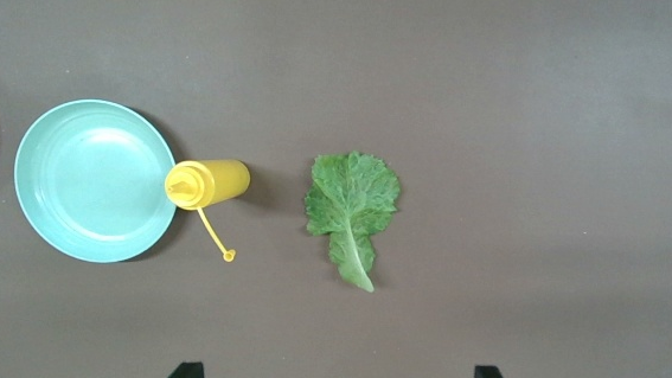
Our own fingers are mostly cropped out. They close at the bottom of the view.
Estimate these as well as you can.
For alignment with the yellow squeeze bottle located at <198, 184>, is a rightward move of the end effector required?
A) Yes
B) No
B) No

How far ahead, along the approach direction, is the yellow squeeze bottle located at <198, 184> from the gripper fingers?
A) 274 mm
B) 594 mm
A) 274 mm

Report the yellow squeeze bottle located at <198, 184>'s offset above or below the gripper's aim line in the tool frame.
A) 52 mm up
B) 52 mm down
A) 52 mm up

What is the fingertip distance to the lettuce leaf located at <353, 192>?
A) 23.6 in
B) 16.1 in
B) 16.1 in

